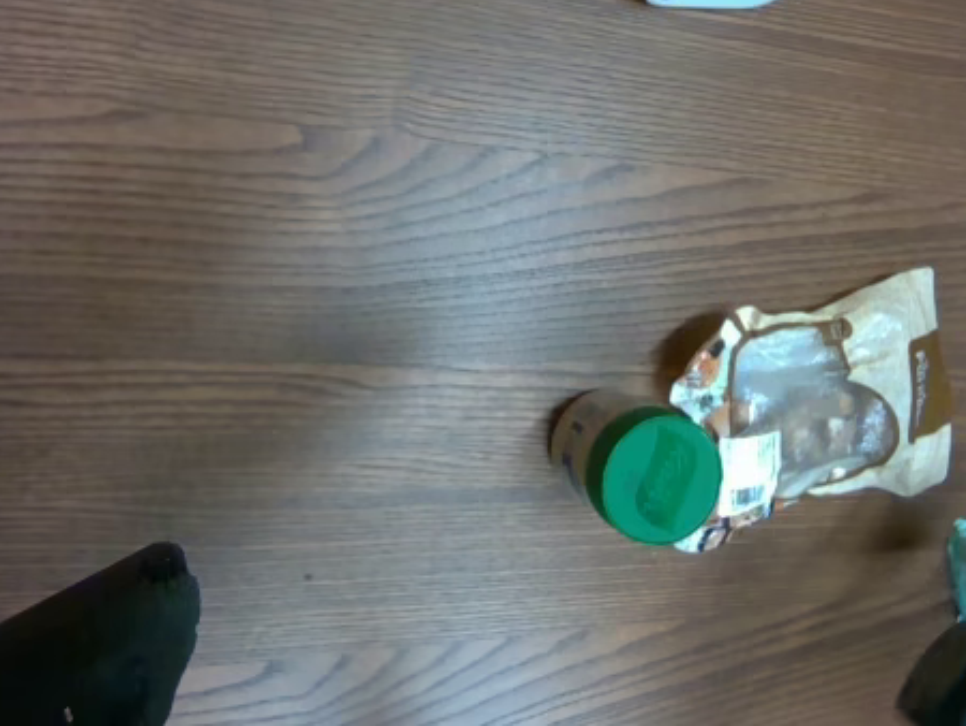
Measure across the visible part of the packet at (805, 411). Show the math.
True span ≈ 12.3 cm
Opposite edges: (784, 313), (823, 492)
Span in the image = √((823 - 784)² + (492 - 313)²) = 183 px
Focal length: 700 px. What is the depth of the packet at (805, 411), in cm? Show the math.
Depth = focal length × true span / span in the image = 700 × 12.3 / 183 = 47.0 cm
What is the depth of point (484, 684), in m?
0.410
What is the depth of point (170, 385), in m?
0.348
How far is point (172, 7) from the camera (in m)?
0.335
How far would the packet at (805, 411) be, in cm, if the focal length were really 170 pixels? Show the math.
Depth = focal length × true span / span in the image = 170 × 12.3 / 183 = 11.4 cm
